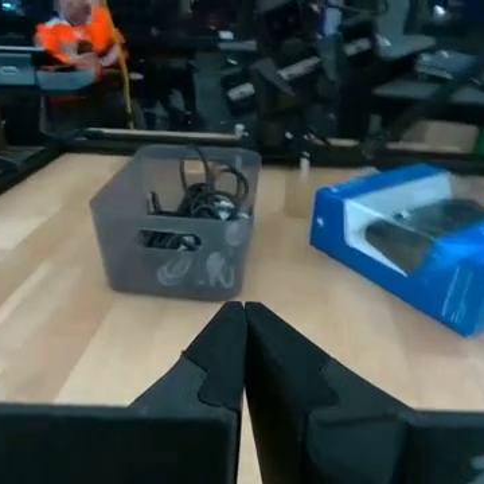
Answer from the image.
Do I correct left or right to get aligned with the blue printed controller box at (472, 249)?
Right.

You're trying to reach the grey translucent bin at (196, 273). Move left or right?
Left.

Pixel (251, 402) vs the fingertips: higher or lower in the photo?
Lower.

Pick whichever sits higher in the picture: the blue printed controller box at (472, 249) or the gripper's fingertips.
The blue printed controller box at (472, 249).

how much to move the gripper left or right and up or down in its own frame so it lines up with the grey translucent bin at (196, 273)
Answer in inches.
0.6 inches left and 3.6 inches down.

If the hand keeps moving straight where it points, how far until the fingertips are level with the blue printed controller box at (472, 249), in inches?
About 8.7 inches.

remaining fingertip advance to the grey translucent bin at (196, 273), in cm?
About 23.9 centimetres.

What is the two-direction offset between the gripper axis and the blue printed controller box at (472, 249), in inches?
7.8 inches right and 2.5 inches down.

